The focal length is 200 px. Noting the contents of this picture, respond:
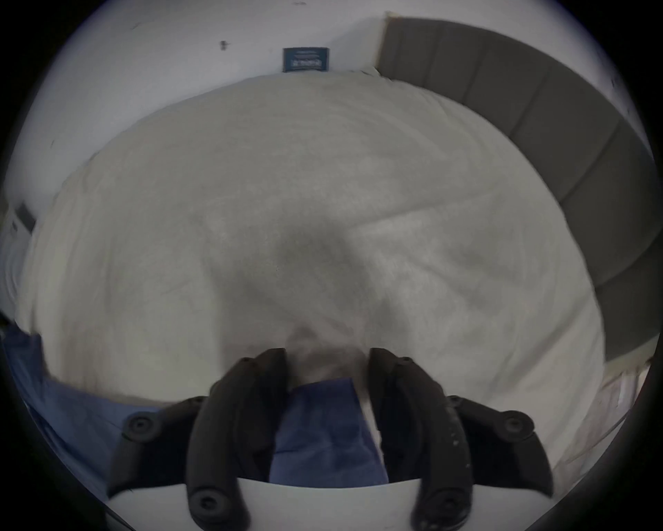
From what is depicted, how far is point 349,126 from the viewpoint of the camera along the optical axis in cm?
21.8

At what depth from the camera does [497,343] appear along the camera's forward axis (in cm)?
11.1

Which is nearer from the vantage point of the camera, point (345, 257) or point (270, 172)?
point (345, 257)

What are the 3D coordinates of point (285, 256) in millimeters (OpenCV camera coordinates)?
(-31, -6, 127)

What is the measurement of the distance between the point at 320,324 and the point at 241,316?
0.157 feet

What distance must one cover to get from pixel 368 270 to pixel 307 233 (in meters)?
0.049

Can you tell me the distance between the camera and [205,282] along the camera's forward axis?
0.114 metres

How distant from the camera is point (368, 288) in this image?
123mm

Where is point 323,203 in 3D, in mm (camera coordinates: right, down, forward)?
(-6, -50, 150)

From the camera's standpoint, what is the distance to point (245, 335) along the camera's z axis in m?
0.104

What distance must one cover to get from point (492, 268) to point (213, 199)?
255 millimetres

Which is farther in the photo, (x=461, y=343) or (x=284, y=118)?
(x=284, y=118)

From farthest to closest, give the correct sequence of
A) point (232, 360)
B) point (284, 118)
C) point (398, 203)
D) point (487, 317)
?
point (284, 118)
point (398, 203)
point (487, 317)
point (232, 360)

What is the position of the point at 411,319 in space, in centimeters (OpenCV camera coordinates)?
(5.1, 3.4, 11.6)

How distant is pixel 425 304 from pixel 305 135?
0.709 ft

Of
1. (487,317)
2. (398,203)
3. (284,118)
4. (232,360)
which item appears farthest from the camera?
(284,118)

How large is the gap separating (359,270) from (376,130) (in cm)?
21.3

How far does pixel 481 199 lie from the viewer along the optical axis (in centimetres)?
17.8

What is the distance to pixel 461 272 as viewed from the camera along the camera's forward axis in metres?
0.134

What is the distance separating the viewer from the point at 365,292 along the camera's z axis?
122mm

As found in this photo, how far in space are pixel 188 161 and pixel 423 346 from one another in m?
0.290

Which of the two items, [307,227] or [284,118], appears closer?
[307,227]

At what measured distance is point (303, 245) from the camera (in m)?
0.132
